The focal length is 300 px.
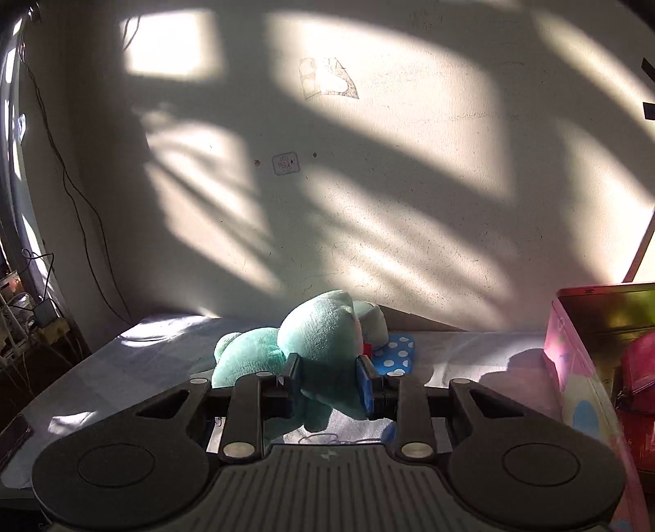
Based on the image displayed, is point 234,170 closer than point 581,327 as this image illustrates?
No

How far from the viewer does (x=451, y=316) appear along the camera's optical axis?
1.088 feet

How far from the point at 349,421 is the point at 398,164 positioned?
0.243m

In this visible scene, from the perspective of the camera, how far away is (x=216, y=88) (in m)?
0.304

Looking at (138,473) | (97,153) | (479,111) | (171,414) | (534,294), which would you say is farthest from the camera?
(97,153)

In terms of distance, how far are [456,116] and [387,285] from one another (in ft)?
0.657

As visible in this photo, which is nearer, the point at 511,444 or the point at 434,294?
the point at 511,444

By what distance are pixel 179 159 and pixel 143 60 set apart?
20.3 cm

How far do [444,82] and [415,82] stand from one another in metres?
0.028

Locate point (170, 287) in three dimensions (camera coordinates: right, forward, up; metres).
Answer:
(-0.301, 0.520, 0.002)

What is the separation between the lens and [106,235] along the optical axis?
54.6 centimetres

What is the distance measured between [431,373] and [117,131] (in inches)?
24.46

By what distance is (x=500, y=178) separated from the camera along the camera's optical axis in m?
0.243

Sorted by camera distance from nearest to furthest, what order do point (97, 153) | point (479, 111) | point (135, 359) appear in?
1. point (479, 111)
2. point (135, 359)
3. point (97, 153)

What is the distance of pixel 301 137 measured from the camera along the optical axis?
30.1cm

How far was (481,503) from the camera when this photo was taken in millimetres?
38

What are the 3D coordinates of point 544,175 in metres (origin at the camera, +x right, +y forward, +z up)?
(0.203, 0.222, 0.107)

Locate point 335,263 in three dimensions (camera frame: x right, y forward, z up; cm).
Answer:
(0.6, 36.0, 3.0)

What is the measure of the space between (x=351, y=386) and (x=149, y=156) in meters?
0.479

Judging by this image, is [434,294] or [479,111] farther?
[434,294]

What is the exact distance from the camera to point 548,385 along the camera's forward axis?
212 mm

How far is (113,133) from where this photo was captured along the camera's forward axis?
40.3cm

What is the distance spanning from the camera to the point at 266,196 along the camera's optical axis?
35.3cm
